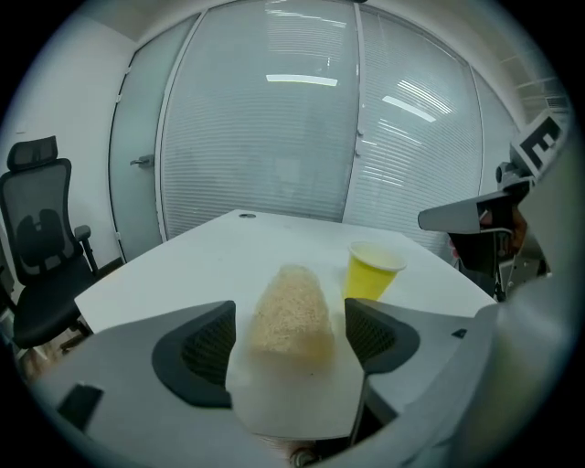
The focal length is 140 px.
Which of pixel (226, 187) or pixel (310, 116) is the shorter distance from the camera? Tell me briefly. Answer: Checking pixel (226, 187) against pixel (310, 116), the one with less depth is pixel (310, 116).
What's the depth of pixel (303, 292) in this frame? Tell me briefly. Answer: Pixel (303, 292) is at a depth of 0.169 m.
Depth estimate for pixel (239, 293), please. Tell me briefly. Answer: The distance between the lens and pixel (239, 293) is 0.164 m.
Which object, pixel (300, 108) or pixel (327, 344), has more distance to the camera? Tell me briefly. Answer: For pixel (300, 108) versus pixel (327, 344), the deeper object is pixel (300, 108).
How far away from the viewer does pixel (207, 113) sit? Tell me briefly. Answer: Measured from the camera, pixel (207, 113) is 0.503 m away.
